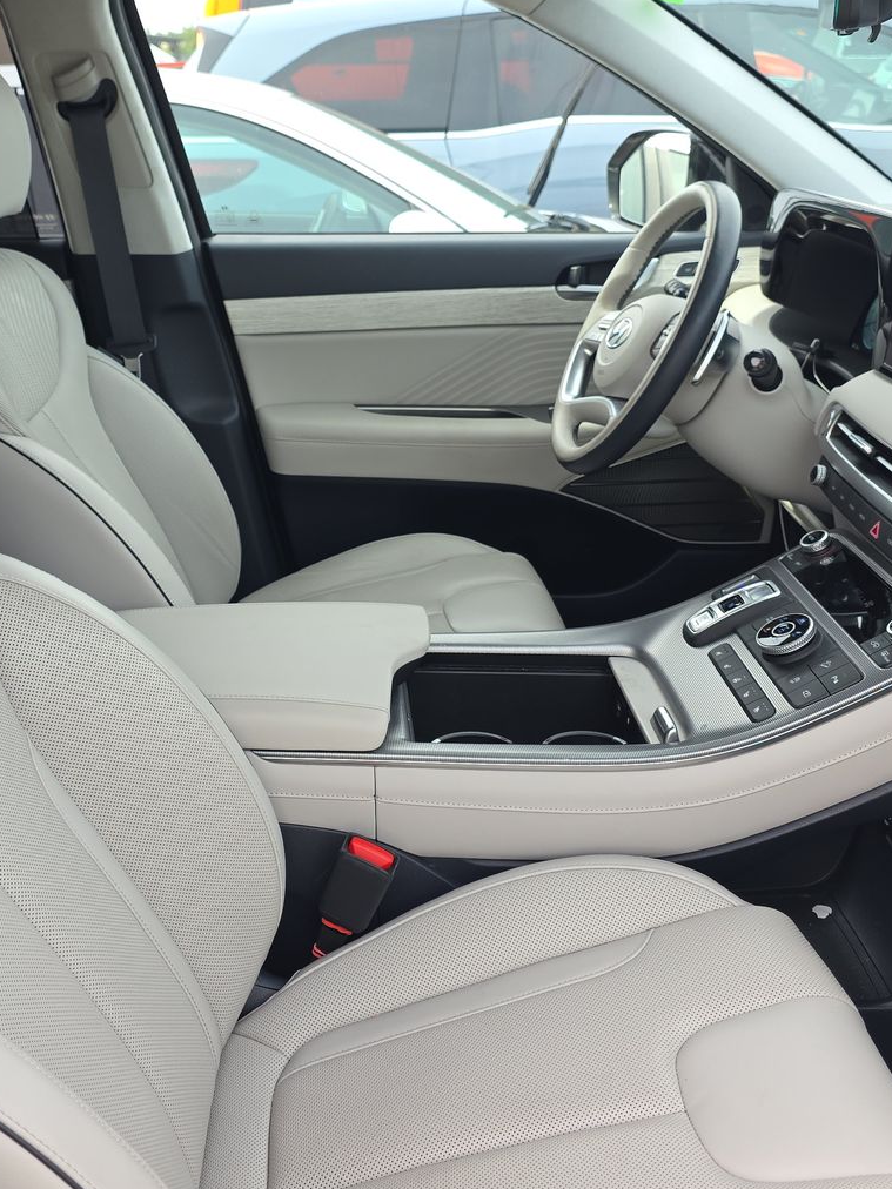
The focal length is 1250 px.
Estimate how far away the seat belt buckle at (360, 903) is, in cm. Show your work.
Edges: (369, 838), (318, 958)
Real size ≈ 11.0 cm
Size in the image = √((369 - 318)² + (958 - 838)²) = 130 px
Distance = focal length · real size / size in the image = 1250 · 11.0 / 130 = 105.8 cm
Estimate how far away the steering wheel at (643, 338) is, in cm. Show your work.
Edges: (715, 182), (576, 475)
Real size ≈ 38.0 cm
Size in the image = √((715 - 576)² + (475 - 182)²) = 324 px
Distance = focal length · real size / size in the image = 1250 · 38.0 / 324 = 146.6 cm
